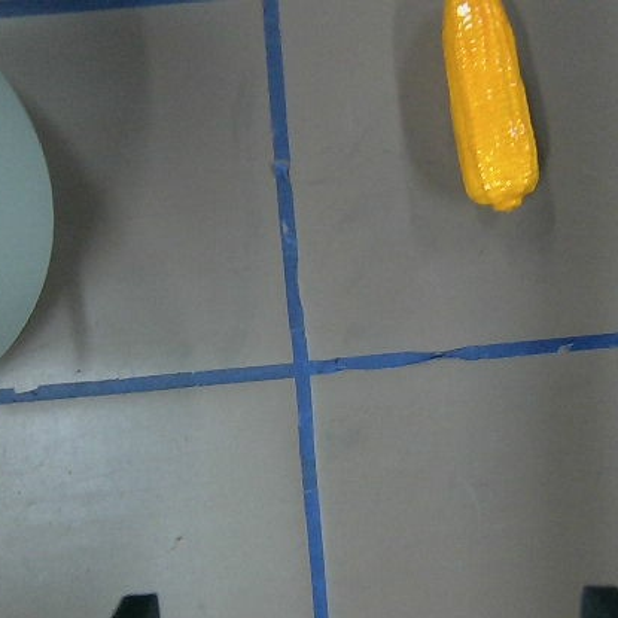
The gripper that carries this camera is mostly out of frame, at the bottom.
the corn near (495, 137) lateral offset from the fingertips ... Right 9.3 centimetres
